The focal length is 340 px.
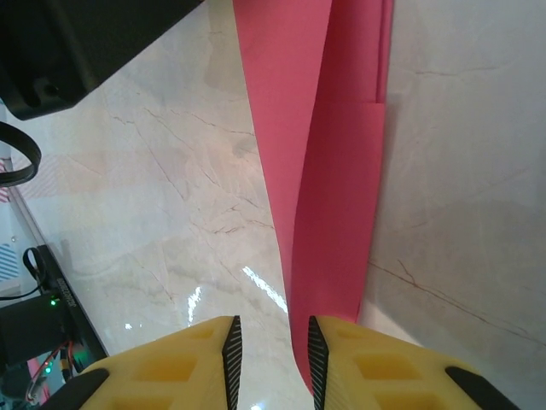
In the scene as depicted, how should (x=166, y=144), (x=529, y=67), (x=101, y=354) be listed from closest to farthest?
(x=529, y=67), (x=166, y=144), (x=101, y=354)

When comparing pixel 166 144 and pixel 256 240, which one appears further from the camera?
pixel 166 144

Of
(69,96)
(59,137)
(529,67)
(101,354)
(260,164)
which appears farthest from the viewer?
(101,354)

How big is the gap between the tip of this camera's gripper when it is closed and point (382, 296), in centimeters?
3.4

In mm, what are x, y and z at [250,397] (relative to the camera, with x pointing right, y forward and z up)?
(-9, 158, -91)

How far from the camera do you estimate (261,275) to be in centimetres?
13.6

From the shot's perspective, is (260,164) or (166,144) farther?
(166,144)

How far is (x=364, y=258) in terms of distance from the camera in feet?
0.32

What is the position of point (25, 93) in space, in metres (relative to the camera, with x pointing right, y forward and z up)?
(-0.062, 0.084, 0.029)

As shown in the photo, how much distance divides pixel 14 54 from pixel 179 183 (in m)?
0.09

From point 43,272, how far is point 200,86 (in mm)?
377

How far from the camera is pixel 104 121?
0.716 ft

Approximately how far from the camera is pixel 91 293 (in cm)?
31.5

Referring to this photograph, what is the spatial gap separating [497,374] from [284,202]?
7.5 cm

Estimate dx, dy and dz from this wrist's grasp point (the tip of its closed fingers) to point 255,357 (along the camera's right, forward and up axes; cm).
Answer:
(-0.7, 5.7, -3.2)

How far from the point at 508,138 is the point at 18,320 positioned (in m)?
0.42

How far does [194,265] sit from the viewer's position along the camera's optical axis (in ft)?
0.56

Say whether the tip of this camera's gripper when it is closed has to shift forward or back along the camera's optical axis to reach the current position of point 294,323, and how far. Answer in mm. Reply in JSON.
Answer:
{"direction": "forward", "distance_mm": 27}

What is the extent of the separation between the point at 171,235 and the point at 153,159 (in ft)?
0.14

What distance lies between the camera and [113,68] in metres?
0.08

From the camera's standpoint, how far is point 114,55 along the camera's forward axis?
0.259 ft

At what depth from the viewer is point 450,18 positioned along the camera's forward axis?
7.3 cm

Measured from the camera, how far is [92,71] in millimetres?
79

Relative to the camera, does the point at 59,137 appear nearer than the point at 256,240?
No

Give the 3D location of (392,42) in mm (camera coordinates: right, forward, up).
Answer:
(31, 83, 41)

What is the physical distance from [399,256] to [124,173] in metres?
0.18

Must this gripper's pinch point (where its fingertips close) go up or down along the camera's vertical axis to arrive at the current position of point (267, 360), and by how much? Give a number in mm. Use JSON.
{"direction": "down", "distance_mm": 31}
